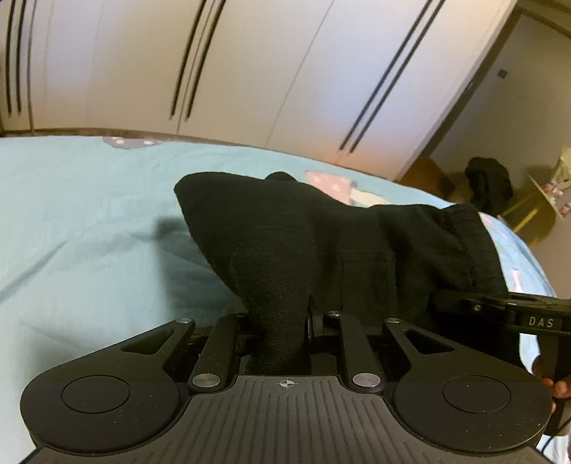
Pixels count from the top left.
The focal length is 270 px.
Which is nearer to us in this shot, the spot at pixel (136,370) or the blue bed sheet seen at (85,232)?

the spot at pixel (136,370)

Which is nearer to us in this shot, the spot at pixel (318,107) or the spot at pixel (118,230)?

the spot at pixel (118,230)

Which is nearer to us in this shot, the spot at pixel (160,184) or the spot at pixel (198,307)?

the spot at pixel (198,307)

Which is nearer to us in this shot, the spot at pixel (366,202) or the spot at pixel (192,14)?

the spot at pixel (366,202)

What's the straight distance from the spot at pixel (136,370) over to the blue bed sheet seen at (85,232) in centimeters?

about 20.6 cm

